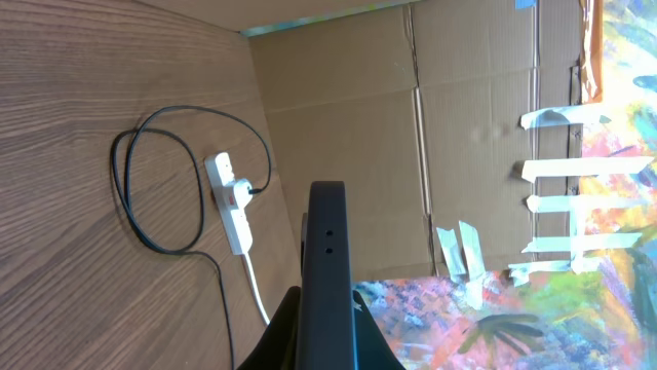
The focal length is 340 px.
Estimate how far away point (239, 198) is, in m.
0.627
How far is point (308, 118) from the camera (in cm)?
97.4
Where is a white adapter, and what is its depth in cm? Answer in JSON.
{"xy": [233, 196], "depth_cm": 61.9}
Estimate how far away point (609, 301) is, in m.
1.071
